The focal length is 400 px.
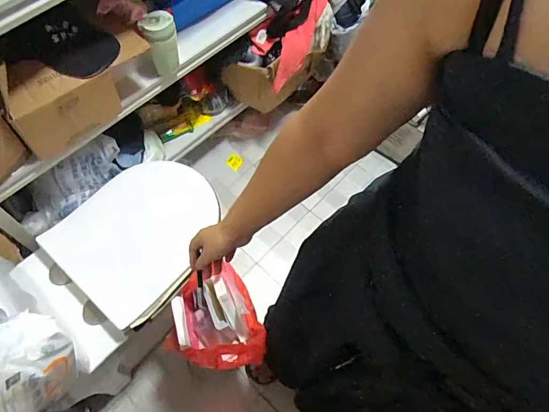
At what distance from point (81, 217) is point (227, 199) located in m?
0.650

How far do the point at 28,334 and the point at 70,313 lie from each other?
419 millimetres

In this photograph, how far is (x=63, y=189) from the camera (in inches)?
40.75

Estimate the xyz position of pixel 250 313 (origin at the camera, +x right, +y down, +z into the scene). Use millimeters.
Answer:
(-65, 265, 1005)

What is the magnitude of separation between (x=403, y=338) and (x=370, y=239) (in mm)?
139

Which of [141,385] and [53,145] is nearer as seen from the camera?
[53,145]

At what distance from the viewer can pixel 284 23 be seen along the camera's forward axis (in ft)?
4.209

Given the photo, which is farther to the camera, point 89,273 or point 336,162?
point 89,273

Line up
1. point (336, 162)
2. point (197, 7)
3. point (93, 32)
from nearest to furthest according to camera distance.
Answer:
1. point (336, 162)
2. point (93, 32)
3. point (197, 7)

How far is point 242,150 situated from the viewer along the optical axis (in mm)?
1600

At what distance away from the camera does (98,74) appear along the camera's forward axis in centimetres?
84.4

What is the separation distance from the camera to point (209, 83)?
128.0cm

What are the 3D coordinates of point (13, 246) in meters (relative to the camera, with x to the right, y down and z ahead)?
(-0.695, 0.106, 0.995)

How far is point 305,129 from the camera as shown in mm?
429

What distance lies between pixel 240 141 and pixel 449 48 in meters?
1.378

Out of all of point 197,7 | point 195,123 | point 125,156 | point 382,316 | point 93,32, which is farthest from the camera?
point 195,123

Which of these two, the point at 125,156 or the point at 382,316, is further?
the point at 125,156

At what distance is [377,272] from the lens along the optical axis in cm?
57.6

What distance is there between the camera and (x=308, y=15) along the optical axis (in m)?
1.291

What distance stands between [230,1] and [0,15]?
2.198 ft

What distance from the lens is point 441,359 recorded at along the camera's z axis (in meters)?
0.519

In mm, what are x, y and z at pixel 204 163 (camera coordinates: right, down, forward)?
(-284, -170, 1561)

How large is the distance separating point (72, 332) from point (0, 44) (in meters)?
0.644
